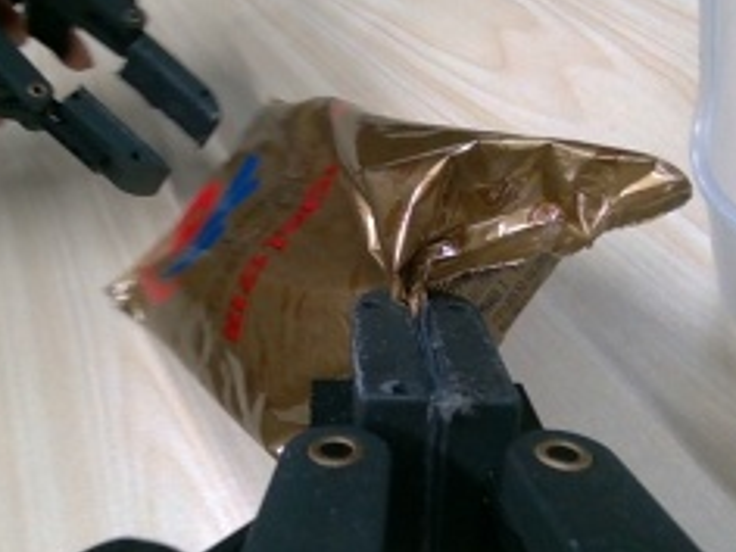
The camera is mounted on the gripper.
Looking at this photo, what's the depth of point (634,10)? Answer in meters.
approximately 0.239 meters
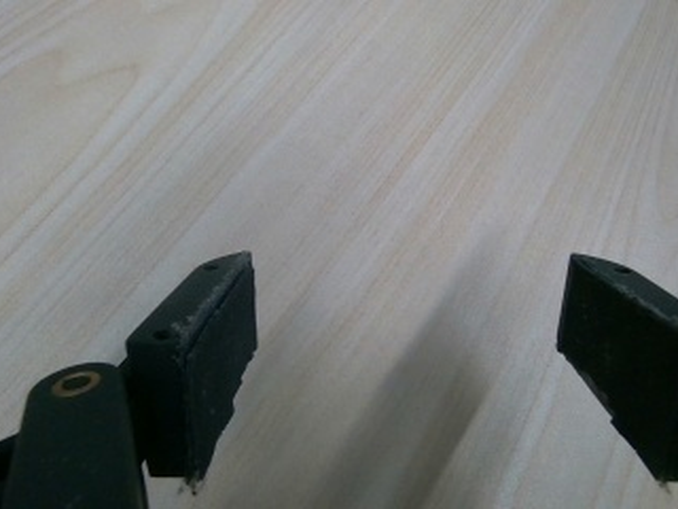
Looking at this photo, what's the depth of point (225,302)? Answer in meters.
approximately 0.081 meters
